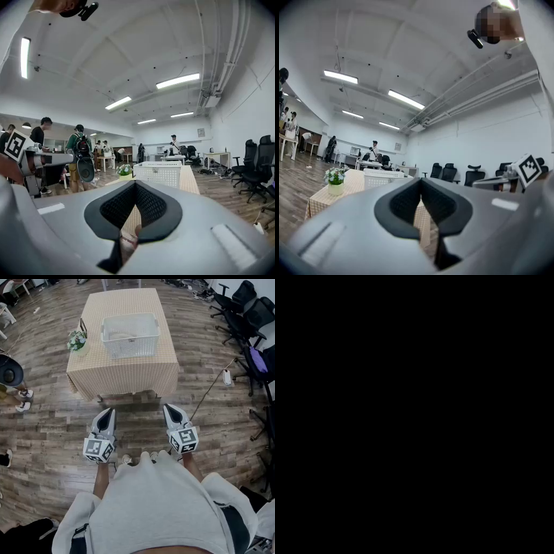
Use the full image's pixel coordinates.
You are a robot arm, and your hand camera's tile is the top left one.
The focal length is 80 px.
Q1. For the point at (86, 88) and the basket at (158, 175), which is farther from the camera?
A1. The point at (86, 88)

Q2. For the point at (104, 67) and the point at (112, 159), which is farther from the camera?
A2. The point at (112, 159)

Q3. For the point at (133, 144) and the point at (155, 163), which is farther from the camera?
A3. The point at (133, 144)

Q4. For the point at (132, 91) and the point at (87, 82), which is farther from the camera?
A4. The point at (132, 91)

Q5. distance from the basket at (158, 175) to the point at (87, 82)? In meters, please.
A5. 3.71 m

